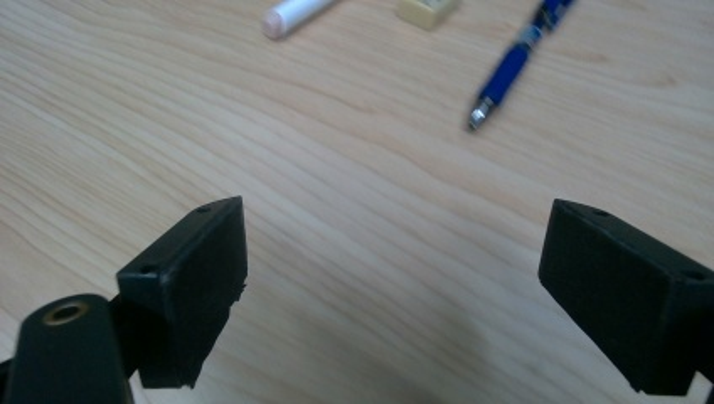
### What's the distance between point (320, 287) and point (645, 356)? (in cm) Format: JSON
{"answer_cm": 8.9}

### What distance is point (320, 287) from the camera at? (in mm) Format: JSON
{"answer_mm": 126}

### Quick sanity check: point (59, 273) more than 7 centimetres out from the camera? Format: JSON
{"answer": true}

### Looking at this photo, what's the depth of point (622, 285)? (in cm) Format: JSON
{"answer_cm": 7.0}

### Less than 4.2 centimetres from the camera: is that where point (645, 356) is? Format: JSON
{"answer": false}

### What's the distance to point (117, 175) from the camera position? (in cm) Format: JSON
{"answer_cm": 14.7}

